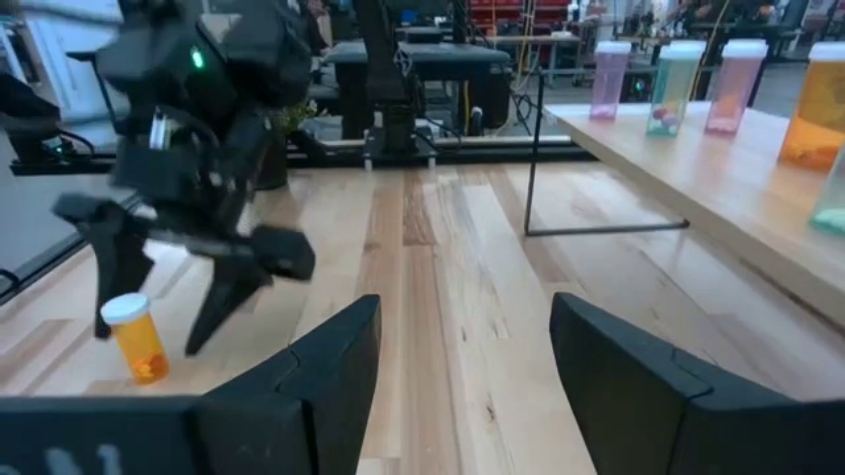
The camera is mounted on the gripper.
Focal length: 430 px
If the photo were rotated 180 degrees, which side of the small orange bottle @ <124, 312> would the tall orange bottle @ <813, 139> be on, right or left? Answer: left
Turn the picture a full 360 degrees. Is the tall orange bottle @ <813, 139> now to the left or right of the small orange bottle @ <124, 312>? Answer: right
